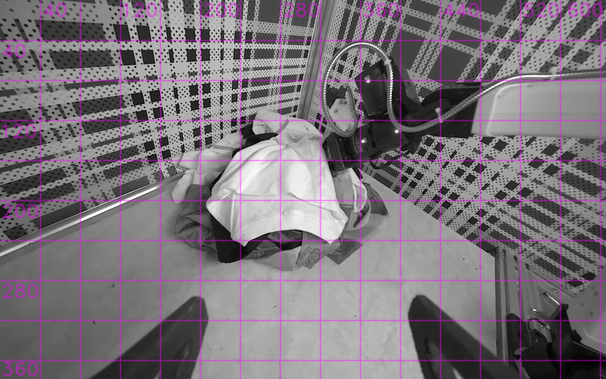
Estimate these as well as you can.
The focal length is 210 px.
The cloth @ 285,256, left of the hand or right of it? left
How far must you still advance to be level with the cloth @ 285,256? 219 millimetres
